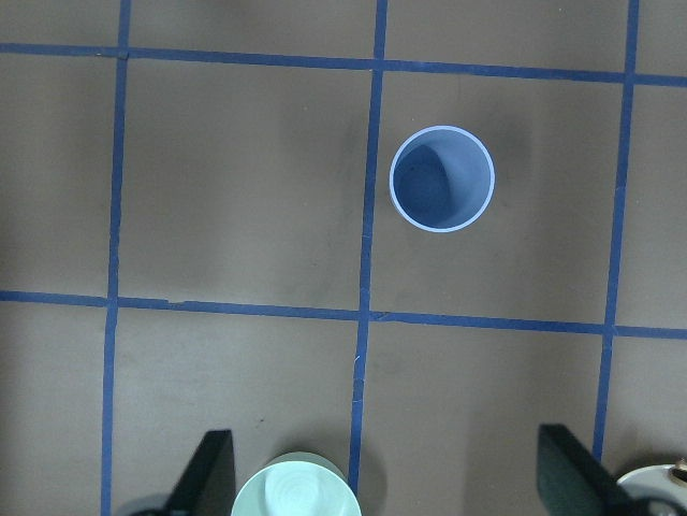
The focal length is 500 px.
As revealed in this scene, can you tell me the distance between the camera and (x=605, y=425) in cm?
48.7

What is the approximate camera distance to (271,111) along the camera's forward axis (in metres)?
0.470

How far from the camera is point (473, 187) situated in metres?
0.409

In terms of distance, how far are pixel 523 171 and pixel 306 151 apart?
206 millimetres

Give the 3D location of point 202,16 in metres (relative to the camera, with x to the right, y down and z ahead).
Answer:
(-0.133, -0.227, 0.464)

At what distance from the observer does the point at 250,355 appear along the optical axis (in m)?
0.485

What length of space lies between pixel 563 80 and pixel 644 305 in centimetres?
22.9

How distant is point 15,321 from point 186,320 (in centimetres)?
16.8

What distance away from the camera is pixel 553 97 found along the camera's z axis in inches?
18.37

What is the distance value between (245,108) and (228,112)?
17 mm

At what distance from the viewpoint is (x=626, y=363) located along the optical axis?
48.3 centimetres

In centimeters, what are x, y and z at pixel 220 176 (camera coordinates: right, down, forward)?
(-11.8, -7.9, 47.5)

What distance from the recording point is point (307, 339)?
484mm

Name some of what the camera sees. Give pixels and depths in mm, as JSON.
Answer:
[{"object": "mint-green bowl", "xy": [295, 492], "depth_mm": 491}]

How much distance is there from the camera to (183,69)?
468mm
